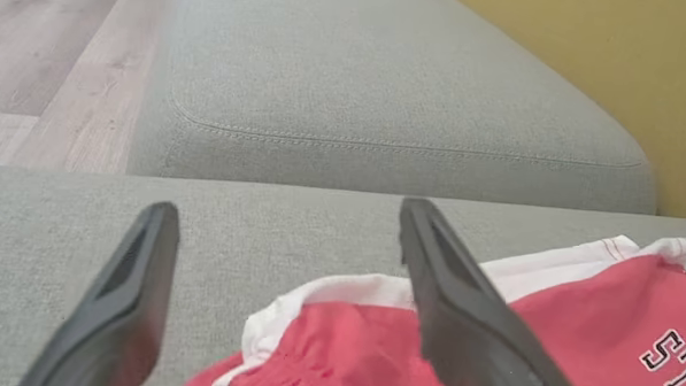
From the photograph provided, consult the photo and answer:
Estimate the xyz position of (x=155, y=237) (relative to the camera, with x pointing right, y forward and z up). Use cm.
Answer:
(-3.1, 9.0, -0.7)

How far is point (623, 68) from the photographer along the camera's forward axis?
76.1 centimetres

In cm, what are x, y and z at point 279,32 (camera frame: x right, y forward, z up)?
(-7.6, 66.7, 19.4)

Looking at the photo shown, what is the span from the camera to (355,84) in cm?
58.6

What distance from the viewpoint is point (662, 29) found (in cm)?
70.4

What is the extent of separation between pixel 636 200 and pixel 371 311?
1.682 feet

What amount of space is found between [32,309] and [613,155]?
58.4cm

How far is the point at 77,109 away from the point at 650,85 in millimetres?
1034

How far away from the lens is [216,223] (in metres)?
0.319

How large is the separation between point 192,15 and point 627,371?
2.163 ft

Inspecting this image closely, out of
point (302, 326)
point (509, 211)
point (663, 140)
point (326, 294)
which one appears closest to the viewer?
point (302, 326)

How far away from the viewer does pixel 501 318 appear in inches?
3.13

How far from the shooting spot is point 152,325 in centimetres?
8.2

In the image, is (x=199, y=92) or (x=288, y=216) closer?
(x=288, y=216)

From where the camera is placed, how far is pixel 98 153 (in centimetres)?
102.4

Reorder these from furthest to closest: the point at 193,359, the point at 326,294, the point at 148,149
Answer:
1. the point at 148,149
2. the point at 193,359
3. the point at 326,294

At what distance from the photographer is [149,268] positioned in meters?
0.085

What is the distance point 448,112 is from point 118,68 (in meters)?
1.064

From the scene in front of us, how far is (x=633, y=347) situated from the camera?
0.879 feet

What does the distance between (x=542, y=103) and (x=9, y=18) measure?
1.527m

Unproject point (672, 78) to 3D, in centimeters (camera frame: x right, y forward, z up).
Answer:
(38.3, 68.4, 13.4)

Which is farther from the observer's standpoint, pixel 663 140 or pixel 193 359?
pixel 663 140

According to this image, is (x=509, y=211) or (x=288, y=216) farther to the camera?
(x=509, y=211)
